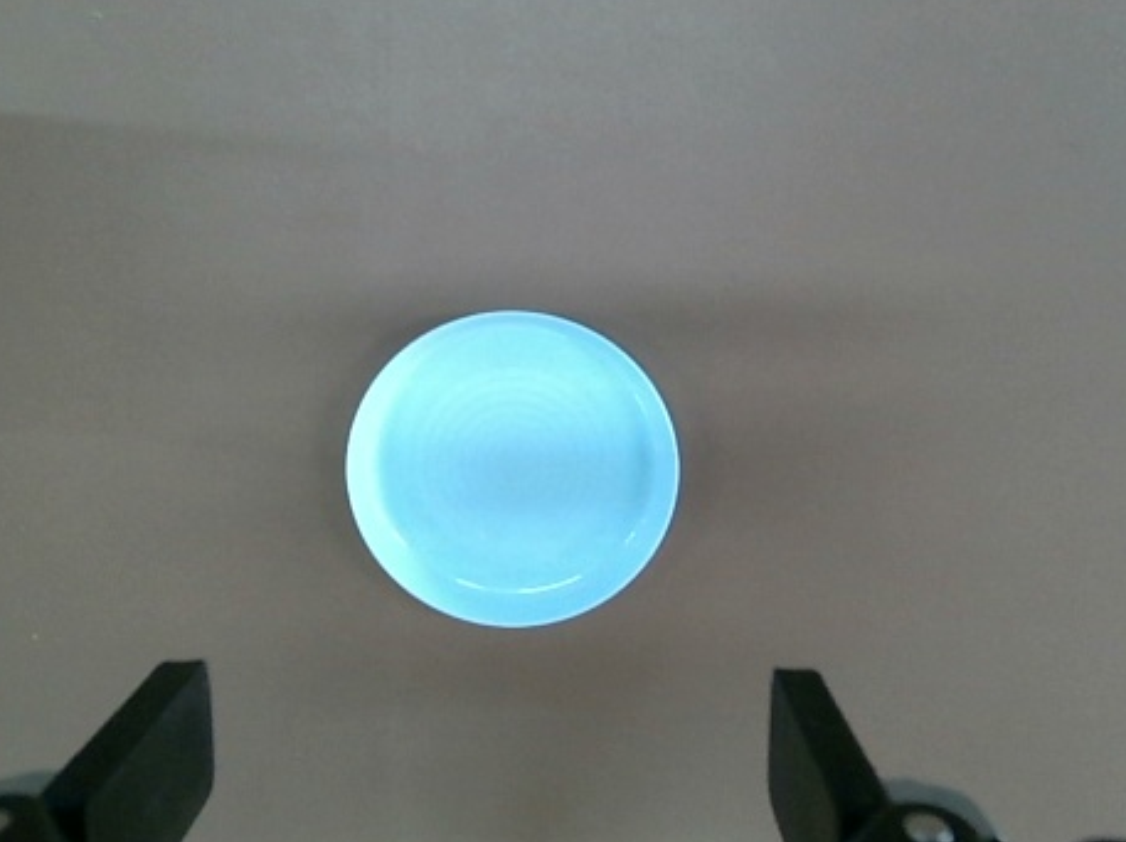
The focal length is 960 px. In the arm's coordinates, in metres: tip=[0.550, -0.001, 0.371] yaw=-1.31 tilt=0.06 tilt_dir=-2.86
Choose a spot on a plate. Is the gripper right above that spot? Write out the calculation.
Plate: pixel (511, 466)
Spot straight below the gripper: (535, 336)
Error right in the picture: about -0.015 m
Error up in the picture: about -0.077 m
Picture right, in the arm's axes = (cos(yaw), sin(yaw)) = (cos(-1.31), sin(-1.31)) = (0.258, -0.966)
Picture up, in the arm's axes = (-sin(yaw), cos(yaw)) = (0.966, 0.258)
Move = error right * picture right + error up * picture up = -0.015 * (0.258, -0.966) + (-0.077) * (0.966, 0.258) = (-0.078, -0.005) m
Goal = tip + move = (0.550, -0.001) + (-0.078, -0.005) = (0.472, -0.006) m
Distance to move = sqrt((-0.078)^2 + (-0.005)^2) = 0.078 m
Lined up (within 0.02 m)? 0.078 >= 0.02, so no
